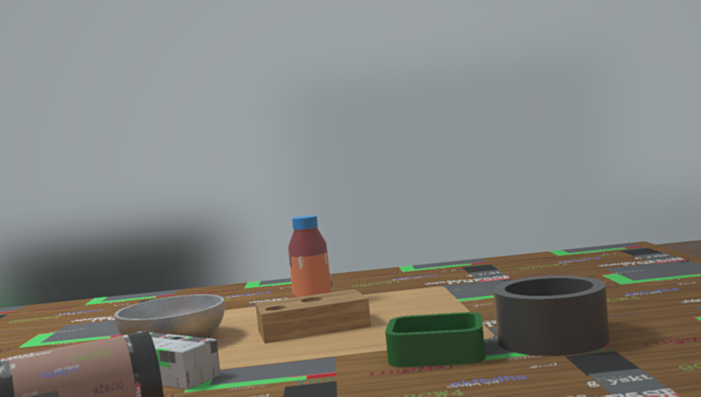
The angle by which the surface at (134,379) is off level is 74 deg.
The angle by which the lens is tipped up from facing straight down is 86 deg.
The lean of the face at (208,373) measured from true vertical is 0 deg.
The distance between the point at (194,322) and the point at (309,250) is 7.0 inches.
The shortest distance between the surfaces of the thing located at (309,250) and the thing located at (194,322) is 4.0 inches.
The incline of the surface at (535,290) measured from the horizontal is 90 deg.
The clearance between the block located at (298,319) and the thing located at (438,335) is 3.4 inches.
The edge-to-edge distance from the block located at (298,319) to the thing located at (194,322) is 1.3 inches.
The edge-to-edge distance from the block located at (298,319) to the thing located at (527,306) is 5.6 inches.
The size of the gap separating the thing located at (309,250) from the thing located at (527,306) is 10.0 inches.
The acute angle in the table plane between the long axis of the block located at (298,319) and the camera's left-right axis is 13 deg.
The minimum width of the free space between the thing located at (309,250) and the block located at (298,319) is 2.2 inches.
